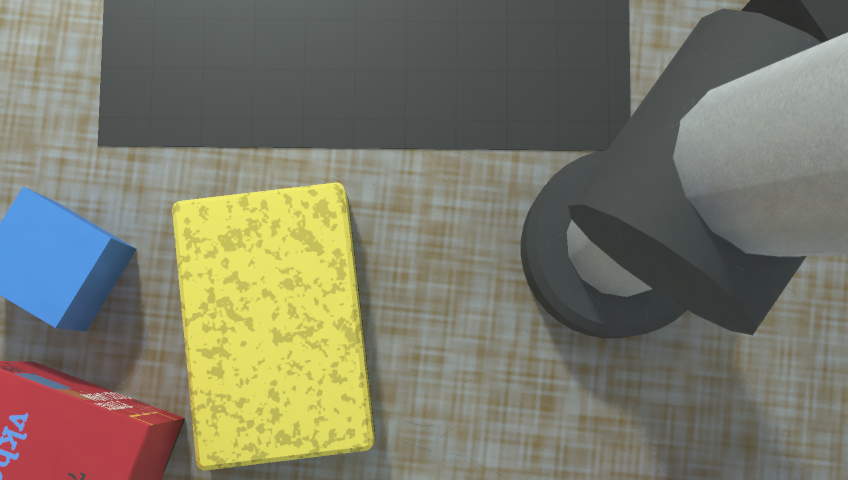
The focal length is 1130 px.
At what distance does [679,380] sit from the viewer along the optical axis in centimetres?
50.1

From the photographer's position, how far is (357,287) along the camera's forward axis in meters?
0.494

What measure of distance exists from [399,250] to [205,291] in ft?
0.292

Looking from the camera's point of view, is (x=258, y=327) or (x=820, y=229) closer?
(x=820, y=229)

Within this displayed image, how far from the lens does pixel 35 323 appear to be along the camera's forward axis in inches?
19.81

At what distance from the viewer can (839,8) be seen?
0.458m

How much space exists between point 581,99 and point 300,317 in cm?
16.3

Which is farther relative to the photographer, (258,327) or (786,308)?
(786,308)

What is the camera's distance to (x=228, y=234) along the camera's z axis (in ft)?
1.573

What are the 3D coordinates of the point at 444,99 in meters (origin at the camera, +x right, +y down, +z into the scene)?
(0.009, -0.064, 0.515)

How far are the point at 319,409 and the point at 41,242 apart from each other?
13.4 centimetres

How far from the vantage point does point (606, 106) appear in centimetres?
51.5

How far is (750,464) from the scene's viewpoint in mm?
497

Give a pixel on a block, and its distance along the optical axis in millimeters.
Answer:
[57,261], 463 millimeters

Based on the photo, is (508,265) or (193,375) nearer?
(193,375)

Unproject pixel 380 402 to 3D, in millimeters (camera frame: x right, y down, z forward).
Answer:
(-19, 72, 500)

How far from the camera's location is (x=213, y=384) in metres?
0.472

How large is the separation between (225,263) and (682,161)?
0.249 meters
